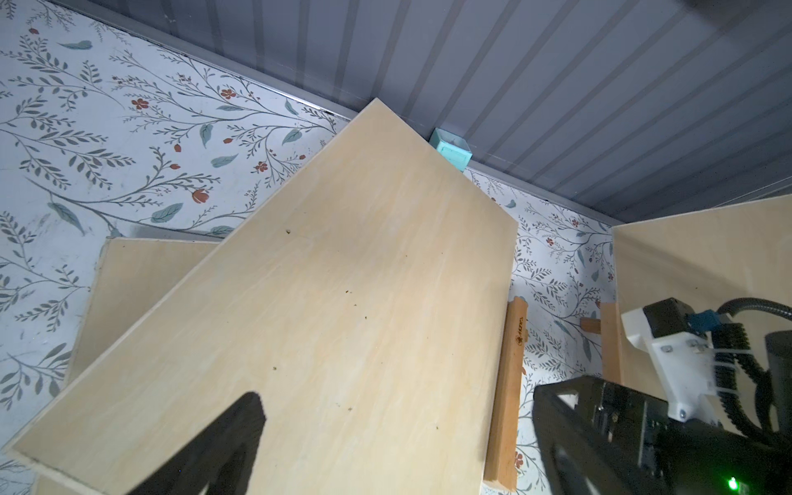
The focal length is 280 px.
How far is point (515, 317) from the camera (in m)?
0.341
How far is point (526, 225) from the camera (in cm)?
48.3
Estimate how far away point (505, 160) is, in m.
0.511
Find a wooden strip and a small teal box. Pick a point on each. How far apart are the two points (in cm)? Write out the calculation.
Wooden strip: pixel (501, 447), depth ≈ 25.2 cm
Small teal box: pixel (452, 147), depth ≈ 43.3 cm
Offset across the image ≈ 31.7 cm
Depth offset = 43.3 − 25.2 = 18.1 cm
Distance = √(offset across the image² + depth offset²) = √(31.7² + 18.1²) = 36.5 cm
